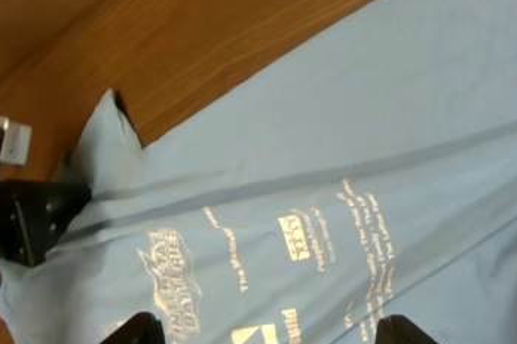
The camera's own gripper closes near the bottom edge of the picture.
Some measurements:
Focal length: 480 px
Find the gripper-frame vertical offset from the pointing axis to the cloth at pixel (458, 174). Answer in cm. down by 8.0 cm
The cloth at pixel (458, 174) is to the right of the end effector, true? yep
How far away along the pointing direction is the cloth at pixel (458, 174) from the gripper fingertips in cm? 24.0 cm
